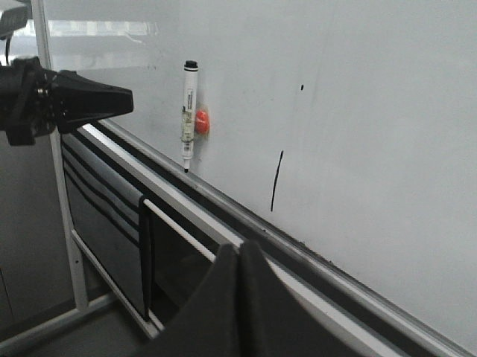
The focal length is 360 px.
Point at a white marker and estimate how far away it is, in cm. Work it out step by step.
Position in the image: (191, 68)
Edge pixels: (186, 172), (191, 60)
Span in the image = √((191 - 186)² + (172 - 60)²) = 112 px
Real span ≈ 13.5 cm
Depth = focal length · real span / span in the image = 360 · 13.5 / 112 = 43.4 cm
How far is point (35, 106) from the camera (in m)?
0.327
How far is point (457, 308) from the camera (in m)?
0.259
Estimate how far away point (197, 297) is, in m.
0.081
